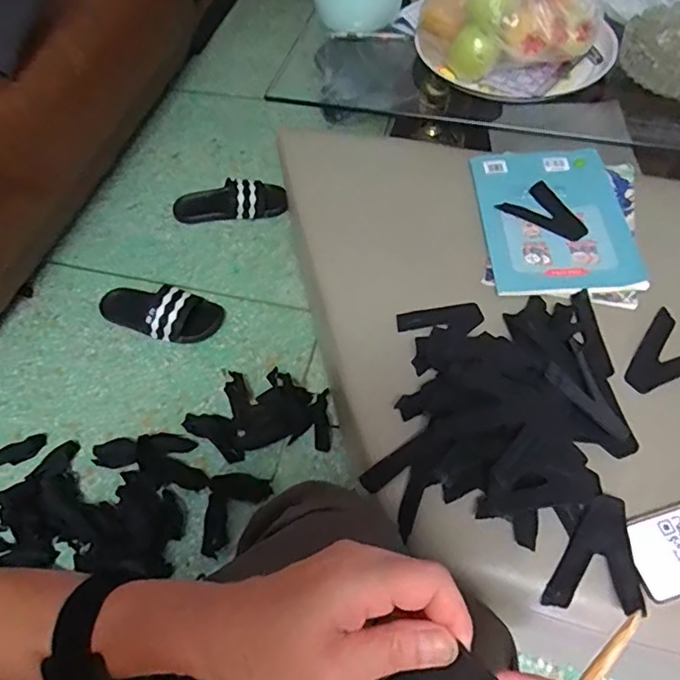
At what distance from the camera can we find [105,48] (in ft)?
3.67

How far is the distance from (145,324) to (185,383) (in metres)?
0.14

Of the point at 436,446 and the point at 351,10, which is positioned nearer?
the point at 436,446

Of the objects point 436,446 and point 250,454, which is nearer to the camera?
point 436,446

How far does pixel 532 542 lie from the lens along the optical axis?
531 millimetres

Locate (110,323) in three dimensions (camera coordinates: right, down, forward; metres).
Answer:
(-0.461, -0.034, 1.107)

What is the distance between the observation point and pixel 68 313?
3.690ft

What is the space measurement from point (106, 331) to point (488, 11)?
866 mm

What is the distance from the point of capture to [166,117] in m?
1.38

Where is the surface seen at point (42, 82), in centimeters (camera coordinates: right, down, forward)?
(-52.5, -45.4, 97.4)

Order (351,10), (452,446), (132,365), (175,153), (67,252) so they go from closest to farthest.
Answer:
1. (452,446)
2. (351,10)
3. (132,365)
4. (67,252)
5. (175,153)

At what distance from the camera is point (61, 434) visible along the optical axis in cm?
99.5

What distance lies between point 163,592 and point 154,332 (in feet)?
2.76

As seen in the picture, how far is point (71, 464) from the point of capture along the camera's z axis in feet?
3.11

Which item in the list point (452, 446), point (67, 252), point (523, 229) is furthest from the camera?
point (67, 252)

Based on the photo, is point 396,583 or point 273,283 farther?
point 273,283

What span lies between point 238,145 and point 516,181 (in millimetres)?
790

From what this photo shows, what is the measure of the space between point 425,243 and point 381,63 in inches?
21.08

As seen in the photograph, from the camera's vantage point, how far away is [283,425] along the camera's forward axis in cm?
97.2

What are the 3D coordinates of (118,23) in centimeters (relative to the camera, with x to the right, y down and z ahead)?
(-46.3, -66.0, 114.8)

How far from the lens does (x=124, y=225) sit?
4.057 ft

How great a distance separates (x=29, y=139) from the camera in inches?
38.70

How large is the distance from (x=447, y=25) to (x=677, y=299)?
20.83 inches
